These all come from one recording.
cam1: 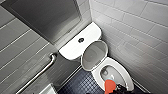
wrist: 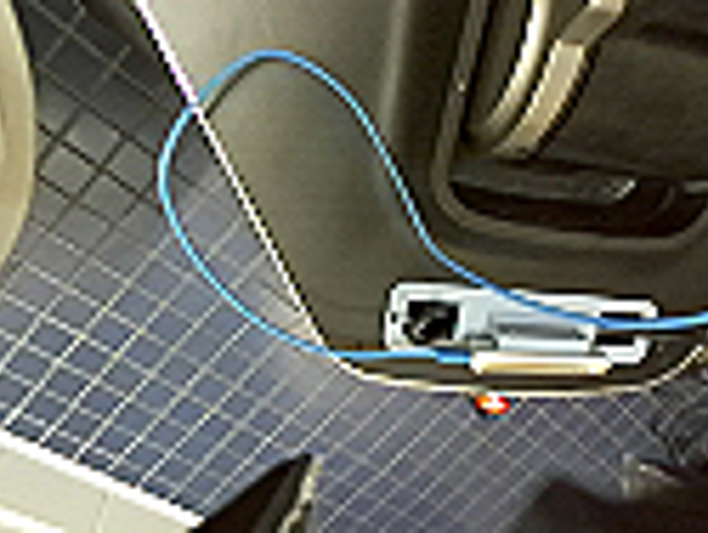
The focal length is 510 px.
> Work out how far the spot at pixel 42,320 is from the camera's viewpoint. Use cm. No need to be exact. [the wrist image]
66cm
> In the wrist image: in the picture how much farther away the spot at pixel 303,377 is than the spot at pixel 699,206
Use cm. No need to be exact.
40cm
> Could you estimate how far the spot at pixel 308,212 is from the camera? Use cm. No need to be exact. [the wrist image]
32cm
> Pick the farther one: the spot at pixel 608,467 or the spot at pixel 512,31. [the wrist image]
the spot at pixel 608,467
